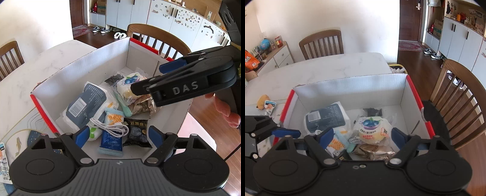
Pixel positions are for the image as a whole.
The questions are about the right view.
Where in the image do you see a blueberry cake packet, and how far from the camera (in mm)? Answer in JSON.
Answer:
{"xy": [373, 129], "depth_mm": 203}

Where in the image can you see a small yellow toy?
(262, 101)

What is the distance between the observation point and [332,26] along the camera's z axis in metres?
0.917

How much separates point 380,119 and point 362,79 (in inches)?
3.68

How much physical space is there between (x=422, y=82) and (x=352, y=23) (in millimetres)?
1230

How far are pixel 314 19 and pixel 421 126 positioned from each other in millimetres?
1253

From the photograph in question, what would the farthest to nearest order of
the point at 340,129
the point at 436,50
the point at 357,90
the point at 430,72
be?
1. the point at 436,50
2. the point at 430,72
3. the point at 357,90
4. the point at 340,129

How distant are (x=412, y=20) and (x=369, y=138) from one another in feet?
9.901

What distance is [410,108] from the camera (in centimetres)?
23.2

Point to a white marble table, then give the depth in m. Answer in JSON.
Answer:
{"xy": [335, 66], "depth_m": 0.473}

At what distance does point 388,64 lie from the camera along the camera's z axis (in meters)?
1.311

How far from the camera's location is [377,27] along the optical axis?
3.128 ft

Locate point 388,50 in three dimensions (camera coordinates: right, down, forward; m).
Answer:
(0.284, -0.600, 1.164)

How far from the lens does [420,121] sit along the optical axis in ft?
0.598

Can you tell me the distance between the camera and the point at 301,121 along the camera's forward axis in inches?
10.41

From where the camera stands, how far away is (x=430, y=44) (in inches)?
79.71

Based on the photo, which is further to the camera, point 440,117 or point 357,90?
point 440,117

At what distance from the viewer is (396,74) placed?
0.232 metres

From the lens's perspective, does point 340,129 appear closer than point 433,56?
Yes

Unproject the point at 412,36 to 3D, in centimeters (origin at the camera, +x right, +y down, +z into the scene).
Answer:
(130.2, -174.4, 235.1)
